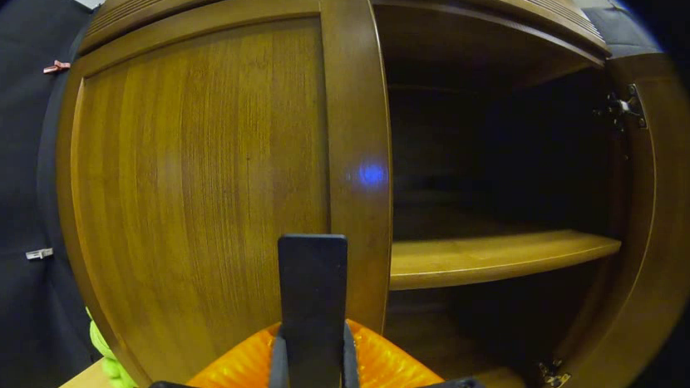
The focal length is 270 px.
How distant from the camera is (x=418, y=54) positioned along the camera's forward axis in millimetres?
275

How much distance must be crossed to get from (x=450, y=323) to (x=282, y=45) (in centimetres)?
58.1

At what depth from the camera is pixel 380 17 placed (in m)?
0.173

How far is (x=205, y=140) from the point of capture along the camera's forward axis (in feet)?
0.441

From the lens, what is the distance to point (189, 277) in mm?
144

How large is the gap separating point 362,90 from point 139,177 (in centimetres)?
15.2

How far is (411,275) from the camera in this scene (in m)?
0.161

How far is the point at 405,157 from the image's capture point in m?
0.477

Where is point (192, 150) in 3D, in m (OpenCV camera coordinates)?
(-0.088, -0.030, 0.135)

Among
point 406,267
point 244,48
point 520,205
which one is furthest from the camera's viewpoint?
point 520,205

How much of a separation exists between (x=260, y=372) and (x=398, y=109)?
0.484 meters

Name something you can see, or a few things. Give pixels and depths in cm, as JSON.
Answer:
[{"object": "cabinet", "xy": [213, 175], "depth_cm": 13.7}]

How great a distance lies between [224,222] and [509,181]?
0.433 metres

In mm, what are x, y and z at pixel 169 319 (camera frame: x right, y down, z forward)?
(-132, 109, 149)

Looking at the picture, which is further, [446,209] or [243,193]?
[446,209]

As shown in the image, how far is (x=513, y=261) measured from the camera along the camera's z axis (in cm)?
16.8

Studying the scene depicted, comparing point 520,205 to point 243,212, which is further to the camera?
point 520,205

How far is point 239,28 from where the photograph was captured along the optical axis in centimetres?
12.5
